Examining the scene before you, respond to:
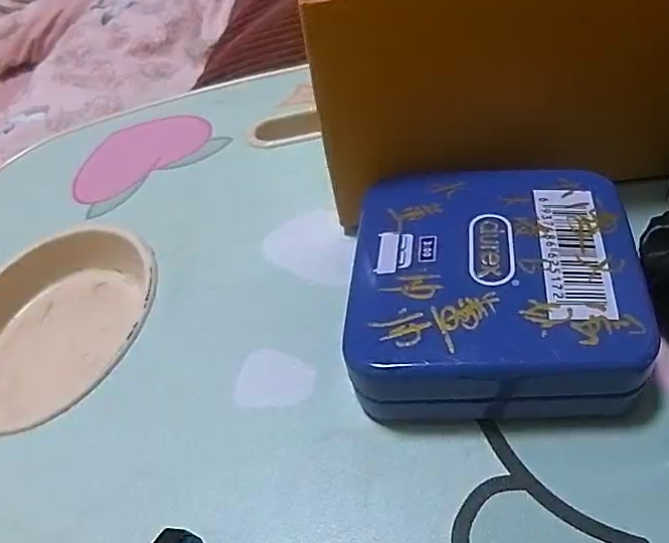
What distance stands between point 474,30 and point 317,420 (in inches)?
3.66

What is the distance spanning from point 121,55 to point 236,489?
564mm

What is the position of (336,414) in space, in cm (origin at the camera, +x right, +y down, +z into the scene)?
(0.0, 3.1, 13.2)

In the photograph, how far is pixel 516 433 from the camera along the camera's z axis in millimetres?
120

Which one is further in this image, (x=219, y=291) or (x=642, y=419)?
(x=219, y=291)

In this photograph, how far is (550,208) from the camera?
13.4 centimetres

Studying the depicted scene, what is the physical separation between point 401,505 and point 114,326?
10.1 cm

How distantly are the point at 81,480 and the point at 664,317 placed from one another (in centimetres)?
14.3

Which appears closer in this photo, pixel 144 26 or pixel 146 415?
pixel 146 415

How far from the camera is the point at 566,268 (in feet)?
0.394

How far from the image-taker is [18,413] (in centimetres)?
16.0

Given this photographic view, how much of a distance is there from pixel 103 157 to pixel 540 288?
0.600 feet

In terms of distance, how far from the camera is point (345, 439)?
0.127 m

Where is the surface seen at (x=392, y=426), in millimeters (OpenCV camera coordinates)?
(12, 32, 127)

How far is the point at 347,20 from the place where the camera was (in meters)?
0.128

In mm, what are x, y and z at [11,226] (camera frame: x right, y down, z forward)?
(-124, -20, 213)

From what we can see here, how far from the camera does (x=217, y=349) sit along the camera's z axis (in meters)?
0.151

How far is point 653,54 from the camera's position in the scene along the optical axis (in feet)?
0.440

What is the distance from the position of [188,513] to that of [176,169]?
0.127 metres

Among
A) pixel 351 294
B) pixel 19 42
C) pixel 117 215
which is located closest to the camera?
pixel 351 294

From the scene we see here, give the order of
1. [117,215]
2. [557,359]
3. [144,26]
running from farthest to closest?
1. [144,26]
2. [117,215]
3. [557,359]

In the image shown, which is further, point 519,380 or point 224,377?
point 224,377

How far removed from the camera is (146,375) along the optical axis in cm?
15.0
